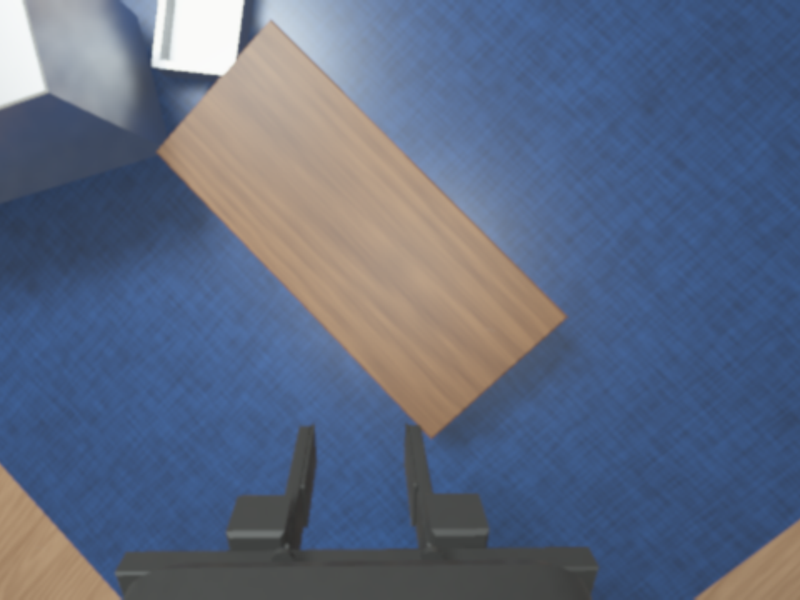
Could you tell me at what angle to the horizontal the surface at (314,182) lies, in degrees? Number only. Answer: 0
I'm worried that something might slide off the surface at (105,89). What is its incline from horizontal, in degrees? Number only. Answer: 90
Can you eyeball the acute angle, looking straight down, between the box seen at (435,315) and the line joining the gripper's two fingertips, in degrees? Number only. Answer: 46
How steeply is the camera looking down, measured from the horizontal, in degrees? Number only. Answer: 85
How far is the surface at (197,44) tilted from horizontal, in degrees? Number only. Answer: 0
